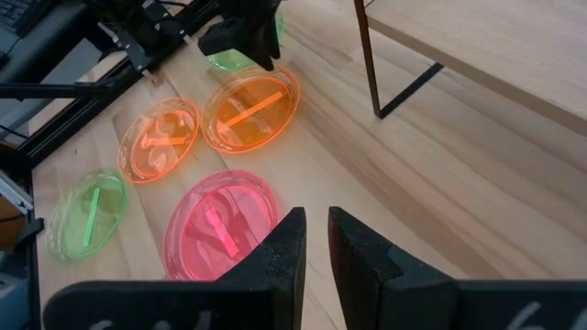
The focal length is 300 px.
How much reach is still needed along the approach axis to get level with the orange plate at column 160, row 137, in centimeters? about 38.1 cm
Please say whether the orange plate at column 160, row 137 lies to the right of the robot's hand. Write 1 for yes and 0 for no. 0
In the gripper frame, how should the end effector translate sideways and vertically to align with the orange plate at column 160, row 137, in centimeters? left: 22.9 cm, down: 6.9 cm
